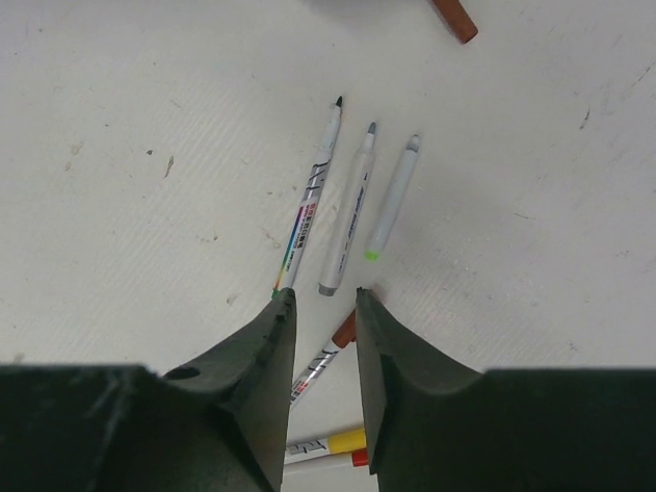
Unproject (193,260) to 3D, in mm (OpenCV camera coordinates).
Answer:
(-91, 10, 273)

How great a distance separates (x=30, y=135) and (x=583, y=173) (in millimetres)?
365

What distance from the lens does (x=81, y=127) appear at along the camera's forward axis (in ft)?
0.899

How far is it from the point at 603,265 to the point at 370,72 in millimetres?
189

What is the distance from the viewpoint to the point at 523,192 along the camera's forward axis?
9.85 inches

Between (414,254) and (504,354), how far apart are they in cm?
8.7

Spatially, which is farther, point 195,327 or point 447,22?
point 195,327

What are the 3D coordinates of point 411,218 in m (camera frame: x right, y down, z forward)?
(0.053, -0.017, 0.258)

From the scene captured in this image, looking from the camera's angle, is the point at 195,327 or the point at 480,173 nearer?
the point at 480,173

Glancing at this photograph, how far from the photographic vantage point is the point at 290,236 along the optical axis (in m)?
0.264

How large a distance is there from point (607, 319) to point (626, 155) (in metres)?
0.102

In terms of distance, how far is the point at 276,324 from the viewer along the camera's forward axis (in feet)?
0.355

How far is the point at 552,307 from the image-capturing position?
25.3 cm

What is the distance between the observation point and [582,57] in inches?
9.50

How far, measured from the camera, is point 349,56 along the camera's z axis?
0.834 feet

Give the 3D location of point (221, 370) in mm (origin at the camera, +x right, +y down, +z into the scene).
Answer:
(-20, 23, 76)

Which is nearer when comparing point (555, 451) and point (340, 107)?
point (555, 451)

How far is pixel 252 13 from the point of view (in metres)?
0.258

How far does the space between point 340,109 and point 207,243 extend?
12.3cm

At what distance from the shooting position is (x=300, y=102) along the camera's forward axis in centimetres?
25.9

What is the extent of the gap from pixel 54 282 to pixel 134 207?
0.081 meters
